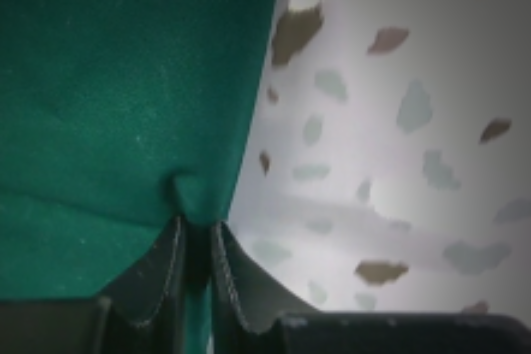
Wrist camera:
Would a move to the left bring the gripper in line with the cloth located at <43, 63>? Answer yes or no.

Yes

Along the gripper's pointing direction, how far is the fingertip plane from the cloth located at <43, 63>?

Along the gripper's pointing direction, the cloth located at <43, 63> lies ahead of the fingertips by 0.055 meters.

